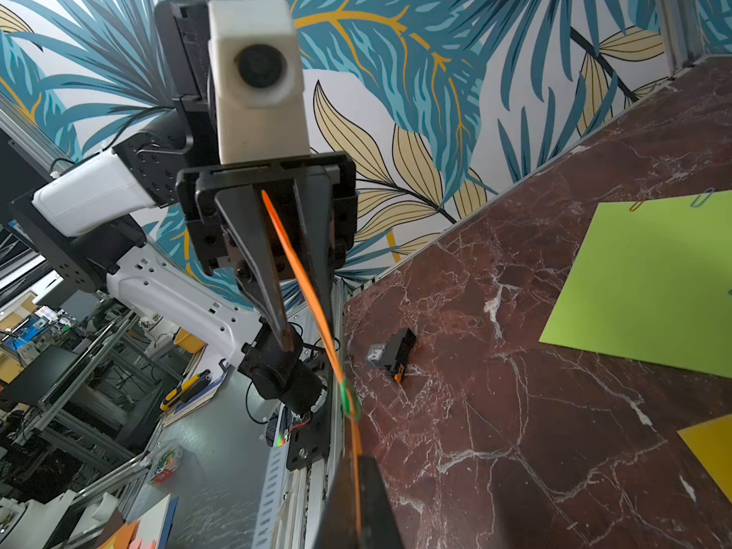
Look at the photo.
gripper advance to level with the lime green sheet at pixel column 665, row 280 (cm) ... 24.0
the lime green sheet at pixel column 665, row 280 left or right of hand ... right
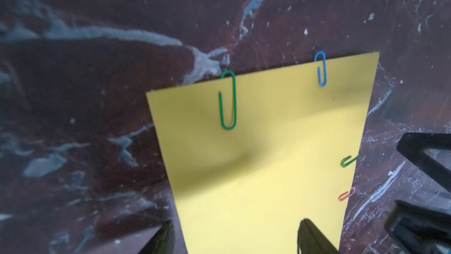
gripper advance to level with the yellow sheet at pixel column 259, row 172 (cm) ... 3.1
the yellow sheet at pixel column 259, row 172 left or right of hand ... right
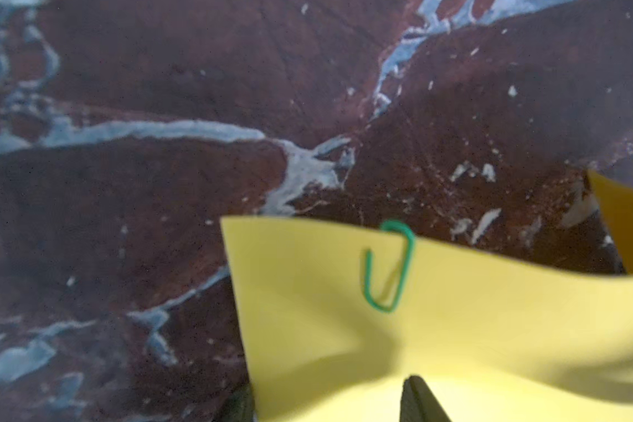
gripper advance to level with the green paperclip at pixel column 390, row 267 (cm) ... 1.6
the green paperclip at pixel column 390, row 267 left or right of hand ... right
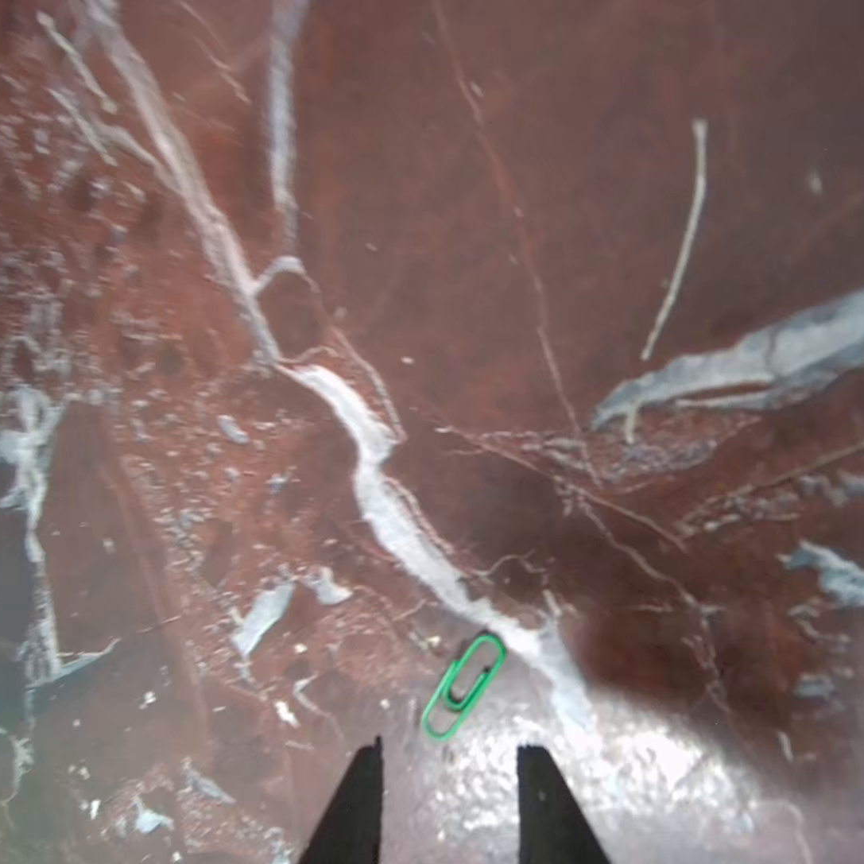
gripper advance to level with the loose green paperclip at pixel column 464, row 687 (cm) ... 2.6
